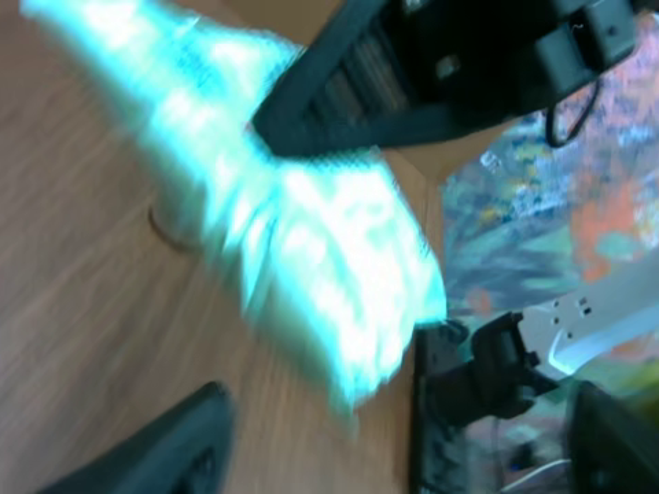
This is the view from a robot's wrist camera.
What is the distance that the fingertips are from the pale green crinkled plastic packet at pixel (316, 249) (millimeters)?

Estimated at 48 mm.

